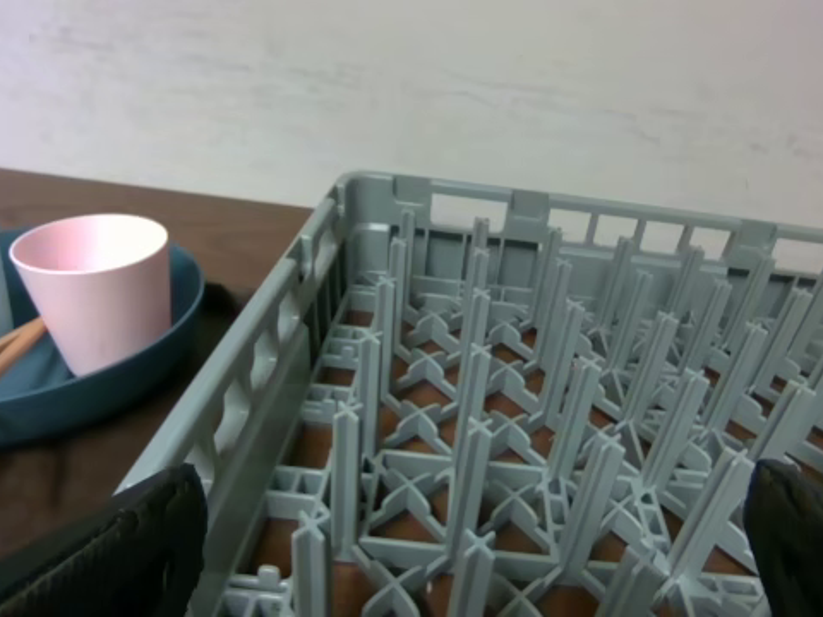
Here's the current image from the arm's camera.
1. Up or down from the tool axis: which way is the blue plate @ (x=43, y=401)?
For pointing at the blue plate @ (x=43, y=401), the required vertical shift in the gripper's own frame is down.
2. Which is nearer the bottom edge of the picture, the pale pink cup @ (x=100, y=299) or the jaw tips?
The jaw tips are closer to the bottom edge than the pale pink cup @ (x=100, y=299).
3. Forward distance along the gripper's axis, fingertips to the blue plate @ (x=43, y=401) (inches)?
About 5.8 inches along the axis.
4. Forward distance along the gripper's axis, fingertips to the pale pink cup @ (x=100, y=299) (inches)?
About 7.5 inches along the axis.
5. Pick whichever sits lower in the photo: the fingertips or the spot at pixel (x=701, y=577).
In the photo, the spot at pixel (x=701, y=577) appears lower than the fingertips.
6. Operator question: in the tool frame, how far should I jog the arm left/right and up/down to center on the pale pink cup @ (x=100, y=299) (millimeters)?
The gripper should go 191 millimeters to the left and 45 millimeters down.
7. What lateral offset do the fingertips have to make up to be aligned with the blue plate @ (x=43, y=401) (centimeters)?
Estimate: 20.2 centimeters to the left.
